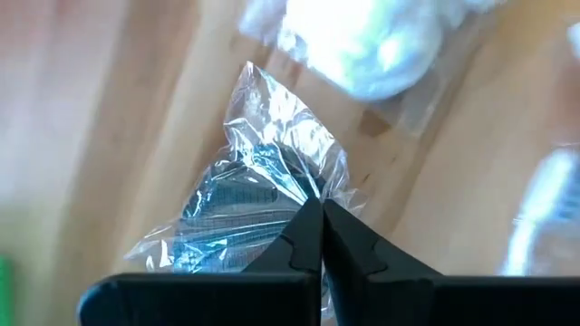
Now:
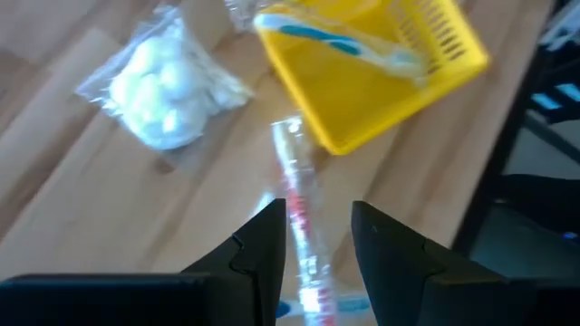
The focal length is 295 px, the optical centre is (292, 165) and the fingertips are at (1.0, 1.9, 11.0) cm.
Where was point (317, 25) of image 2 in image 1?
out of view
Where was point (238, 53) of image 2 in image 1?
out of view
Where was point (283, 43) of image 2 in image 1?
out of view
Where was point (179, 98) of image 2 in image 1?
[408, 6]
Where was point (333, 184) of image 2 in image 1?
out of view
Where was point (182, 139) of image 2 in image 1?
[408, 77]
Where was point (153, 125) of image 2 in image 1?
[363, 62]
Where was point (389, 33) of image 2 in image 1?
out of view
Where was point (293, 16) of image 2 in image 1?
out of view
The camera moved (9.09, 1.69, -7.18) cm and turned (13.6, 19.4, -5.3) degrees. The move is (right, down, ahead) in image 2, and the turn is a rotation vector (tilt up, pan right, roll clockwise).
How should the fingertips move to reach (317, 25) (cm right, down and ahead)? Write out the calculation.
In image 1: out of view, so can't triangulate
Depth ≈ 20.6 cm
Right of the camera = (x - centre x) · depth / focal length = (317 - 292) · 20.6 / 295 = 1.7 cm
Down from the camera = (y - centre y) · depth / focal length = (25 - 165) · 20.6 / 295 = -9.8 cm
Offset = (right, down, depth) - fingertips = (1.7, -9.8, 20.6) - (1.0, 1.9, 11.0) = (0.7, -11.7, 9.6) cm
Between the fingers? no
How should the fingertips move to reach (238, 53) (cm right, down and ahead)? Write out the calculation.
In image 1: out of view, so can't triangulate
Depth ≈ 25.1 cm
Right of the camera = (x - centre x) · depth / focal length = (238 - 292) · 25.1 / 295 = -4.6 cm
Down from the camera = (y - centre y) · depth / focal length = (53 - 165) · 25.1 / 295 = -9.5 cm
Offset = (right, down, depth) - fingertips = (-4.6, -9.5, 25.1) - (1.0, 1.9, 11.0) = (-5.6, -11.4, 14.1) cm
Between the fingers? no
